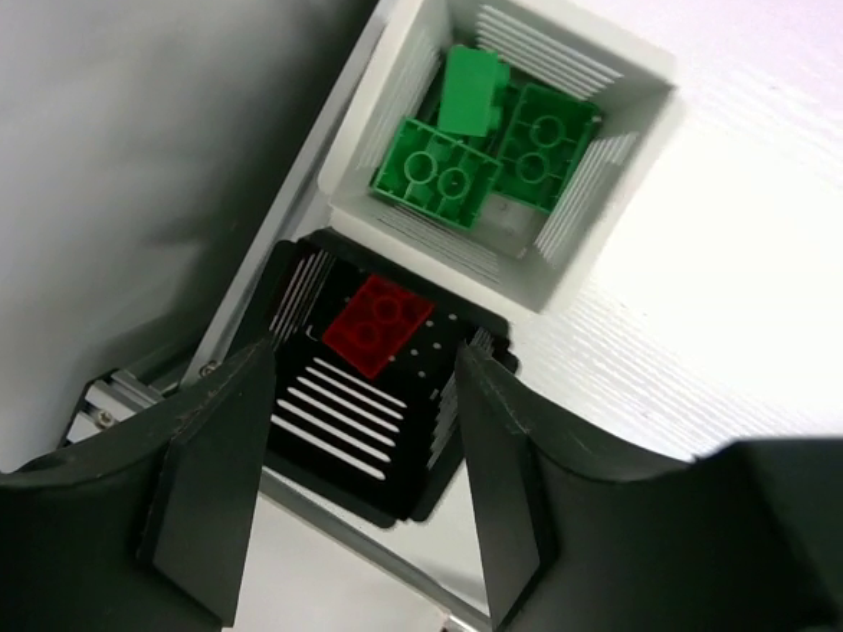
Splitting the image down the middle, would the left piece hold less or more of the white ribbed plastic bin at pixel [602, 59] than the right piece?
Less
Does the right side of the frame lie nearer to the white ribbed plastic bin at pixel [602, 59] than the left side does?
Yes
